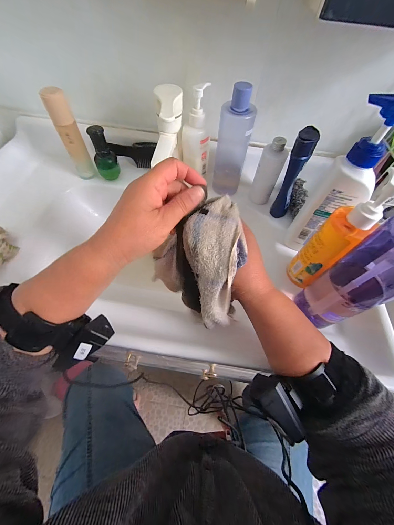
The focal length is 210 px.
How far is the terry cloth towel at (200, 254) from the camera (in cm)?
24.6
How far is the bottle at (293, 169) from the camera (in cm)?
40.4
